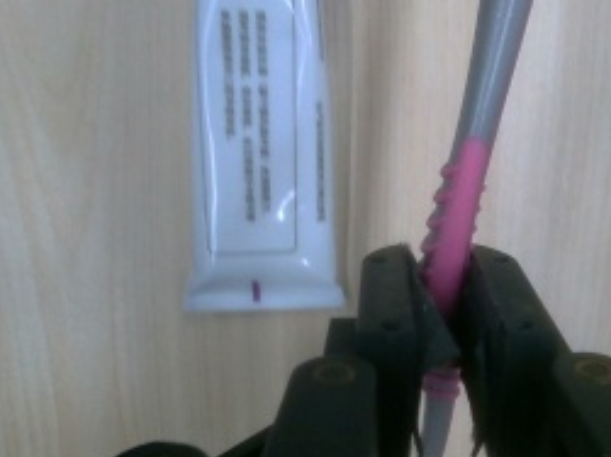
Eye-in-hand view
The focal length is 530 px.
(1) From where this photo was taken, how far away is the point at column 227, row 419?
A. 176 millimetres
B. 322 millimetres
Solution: A
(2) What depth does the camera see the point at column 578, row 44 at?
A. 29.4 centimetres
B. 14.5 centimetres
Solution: B
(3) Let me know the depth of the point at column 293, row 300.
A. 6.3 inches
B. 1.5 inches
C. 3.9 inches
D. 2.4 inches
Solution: A
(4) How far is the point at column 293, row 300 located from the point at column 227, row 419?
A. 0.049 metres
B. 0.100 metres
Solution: A
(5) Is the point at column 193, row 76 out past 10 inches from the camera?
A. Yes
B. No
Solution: B
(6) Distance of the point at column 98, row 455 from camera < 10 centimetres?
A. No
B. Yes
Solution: A
